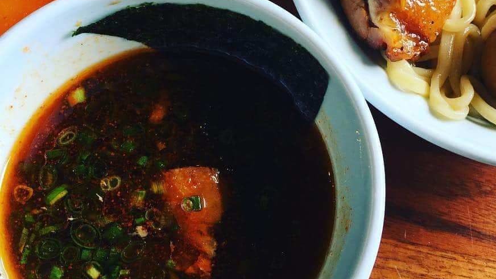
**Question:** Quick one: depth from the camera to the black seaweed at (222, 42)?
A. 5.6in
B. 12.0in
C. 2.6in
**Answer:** B

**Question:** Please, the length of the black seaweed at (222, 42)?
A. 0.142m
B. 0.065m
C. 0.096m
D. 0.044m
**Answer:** C

